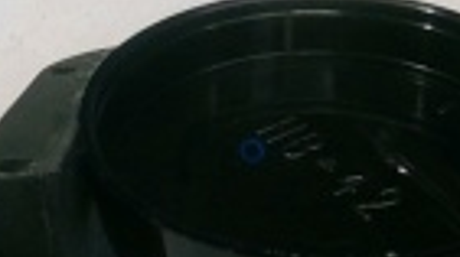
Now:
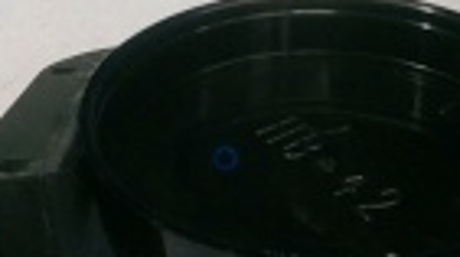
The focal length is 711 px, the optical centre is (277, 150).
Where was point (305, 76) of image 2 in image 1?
moved
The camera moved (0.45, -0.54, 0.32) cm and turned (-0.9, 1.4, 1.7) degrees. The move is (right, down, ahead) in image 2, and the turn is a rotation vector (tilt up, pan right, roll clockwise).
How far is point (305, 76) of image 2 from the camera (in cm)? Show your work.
In image 1: it moved, so can't triangulate
Depth ≈ 11.1 cm
